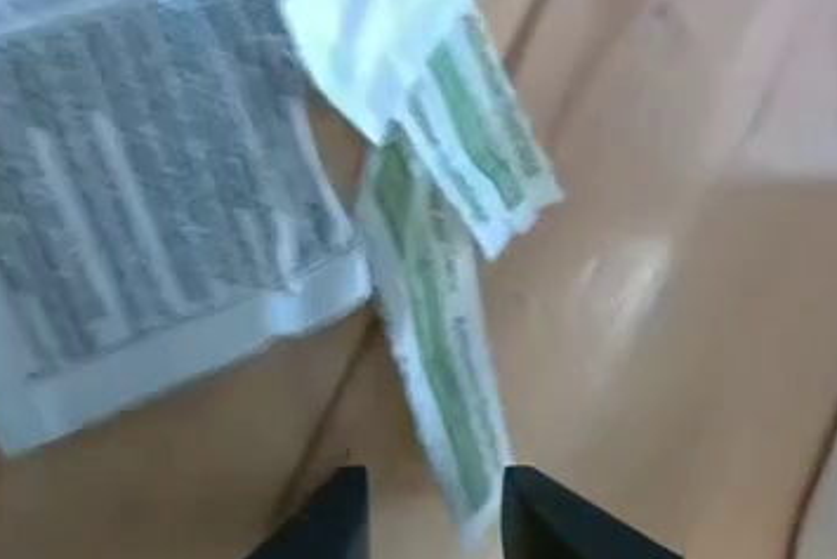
In the pointing direction, the distance still to close between the jaws and the pale green strip is 0.9 cm.
The in-plane displacement between the gripper axis and the pale green strip amounts to 0.2 cm to the left and 1.3 cm up.
The sideways and vertical offset from the gripper's axis to the white printed square is 4.0 cm to the left and 4.6 cm up.
The range from the camera to the white printed square is 8.6 cm.
